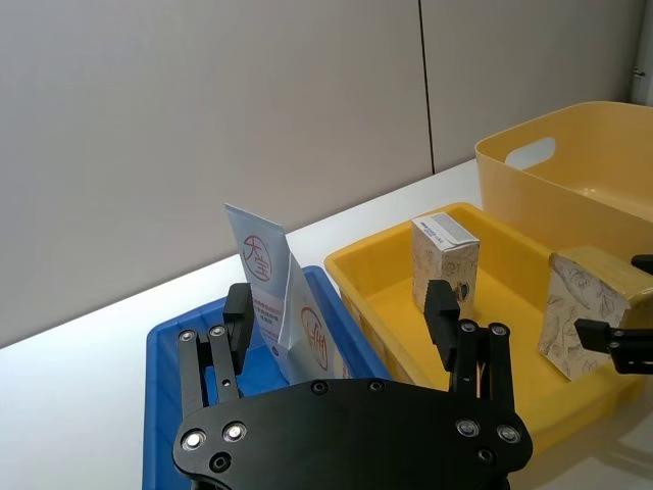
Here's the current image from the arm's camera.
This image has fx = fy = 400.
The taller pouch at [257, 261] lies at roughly 281mm from the camera.
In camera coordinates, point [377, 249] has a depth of 424mm.
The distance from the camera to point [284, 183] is 579mm.
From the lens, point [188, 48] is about 456mm away.
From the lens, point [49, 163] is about 450mm away.
